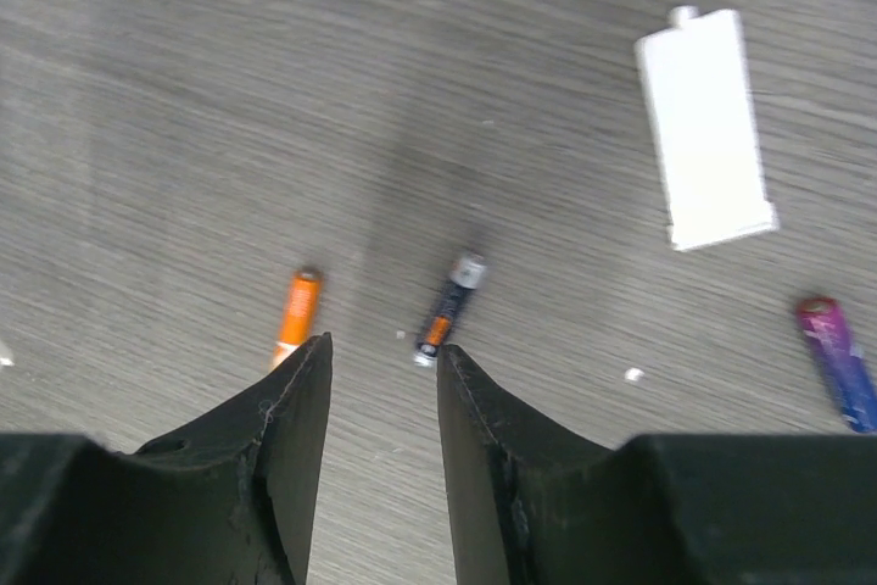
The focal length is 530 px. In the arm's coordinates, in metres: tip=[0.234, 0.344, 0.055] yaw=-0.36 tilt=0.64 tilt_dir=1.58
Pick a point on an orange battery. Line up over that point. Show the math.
Orange battery: pixel (301, 305)
Where the gripper would land: (414, 309)
Gap right in the picture ~ -0.040 m
Gap up in the picture ~ 0.000 m
Picture right, in the arm's axes = (cos(yaw), sin(yaw)) = (cos(-0.36), sin(-0.36)) = (0.936, -0.352)
Picture up, in the arm's axes = (-sin(yaw), cos(yaw)) = (0.352, 0.936)
Move = gap right * picture right + gap up * picture up = -0.040 * (0.936, -0.352) + 0.000 * (0.352, 0.936) = (-0.037, 0.014) m
New position = tip + move = (0.234, 0.344) + (-0.037, 0.014) = (0.197, 0.358) m
Distance to move = sqrt((-0.037)**2 + 0.014**2) = 0.040 m
Lined up before the move (within 0.02 m)? 0.040 >= 0.02, so no
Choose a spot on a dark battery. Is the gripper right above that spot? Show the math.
Dark battery: pixel (463, 283)
Where the gripper would land: (414, 309)
Gap right in the picture ~ 0.018 m
Gap up in the picture ~ 0.013 m
Picture right, in the arm's axes = (cos(yaw), sin(yaw)) = (cos(-0.36), sin(-0.36)) = (0.936, -0.352)
Picture up, in the arm's axes = (-sin(yaw), cos(yaw)) = (0.352, 0.936)
Move = gap right * picture right + gap up * picture up = 0.018 * (0.936, -0.352) + 0.013 * (0.352, 0.936) = (0.021, 0.006) m
New position = tip + move = (0.234, 0.344) + (0.021, 0.006) = (0.255, 0.350) m
Distance to move = sqrt(0.021**2 + 0.006**2) = 0.022 m
Lined up (within 0.02 m)? 0.022 >= 0.02, so no
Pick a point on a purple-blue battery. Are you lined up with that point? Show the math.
Purple-blue battery: pixel (821, 319)
Where the gripper would land: (414, 309)
Gap right in the picture ~ 0.122 m
Gap up in the picture ~ 0.008 m
Picture right, in the arm's axes = (cos(yaw), sin(yaw)) = (cos(-0.36), sin(-0.36)) = (0.936, -0.352)
Picture up, in the arm's axes = (-sin(yaw), cos(yaw)) = (0.352, 0.936)
Move = gap right * picture right + gap up * picture up = 0.122 * (0.936, -0.352) + 0.008 * (0.352, 0.936) = (0.117, -0.035) m
New position = tip + move = (0.234, 0.344) + (0.117, -0.035) = (0.351, 0.309) m
Distance to move = sqrt(0.117**2 + (-0.035)**2) = 0.122 m
Lined up (within 0.02 m)? 0.122 >= 0.02, so no
